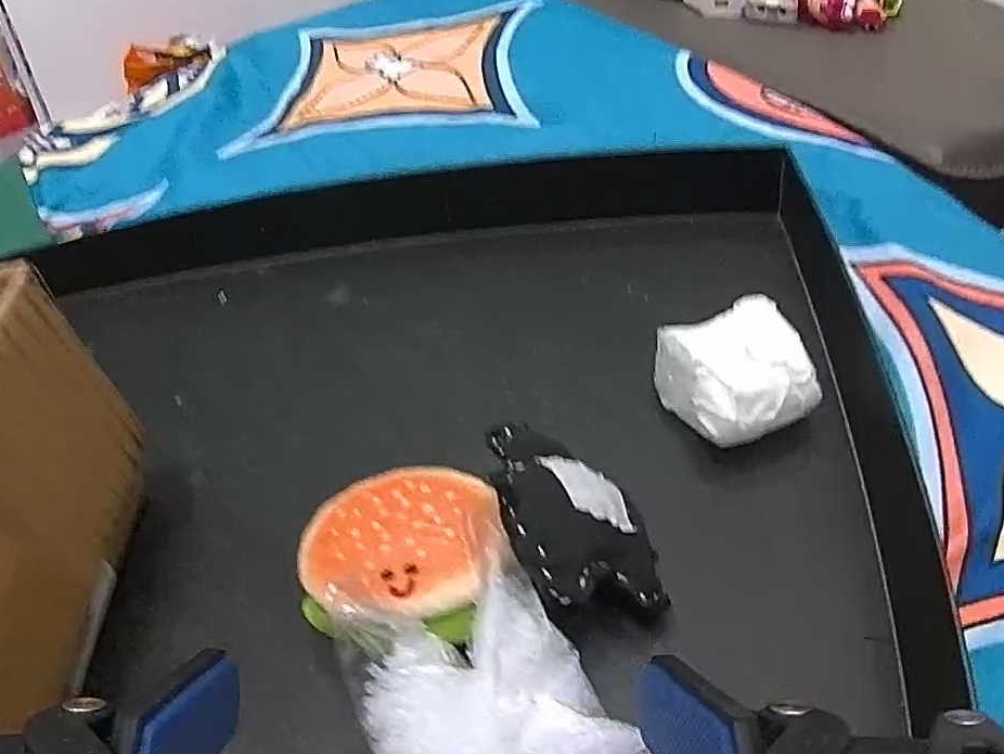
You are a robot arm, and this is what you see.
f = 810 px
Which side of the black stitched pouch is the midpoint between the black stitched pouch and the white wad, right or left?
right
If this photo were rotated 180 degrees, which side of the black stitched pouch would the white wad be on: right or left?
left
